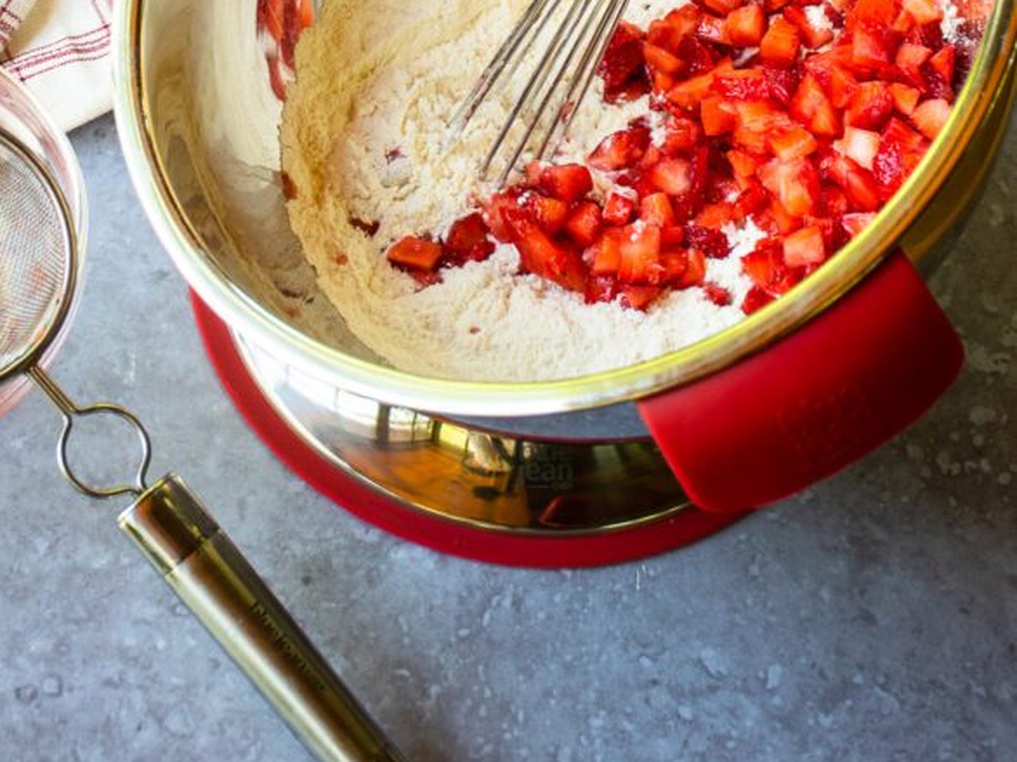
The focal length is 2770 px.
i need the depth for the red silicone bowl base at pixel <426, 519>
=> 26.8 inches
